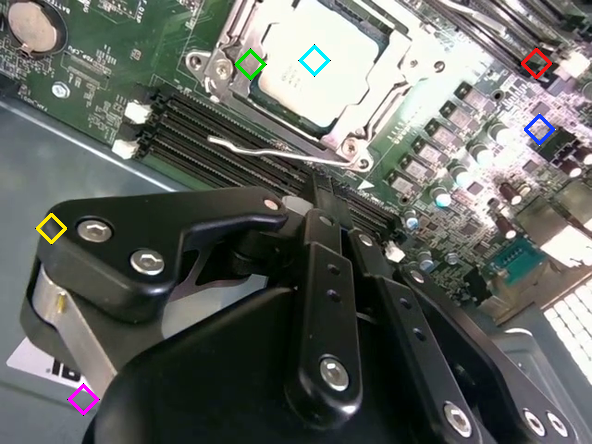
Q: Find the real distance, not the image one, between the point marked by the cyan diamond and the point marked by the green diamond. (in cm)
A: about 2.8 cm
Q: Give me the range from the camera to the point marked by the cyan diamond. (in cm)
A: about 15.6 cm
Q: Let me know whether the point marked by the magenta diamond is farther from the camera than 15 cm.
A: no
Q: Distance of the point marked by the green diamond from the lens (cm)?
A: about 15.9 cm
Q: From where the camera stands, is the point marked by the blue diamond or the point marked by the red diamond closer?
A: the point marked by the red diamond
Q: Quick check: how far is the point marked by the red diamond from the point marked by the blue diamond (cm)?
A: about 3.6 cm
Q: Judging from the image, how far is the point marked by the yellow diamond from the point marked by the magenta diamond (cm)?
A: about 6.4 cm
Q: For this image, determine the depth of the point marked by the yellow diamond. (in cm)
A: about 6.9 cm
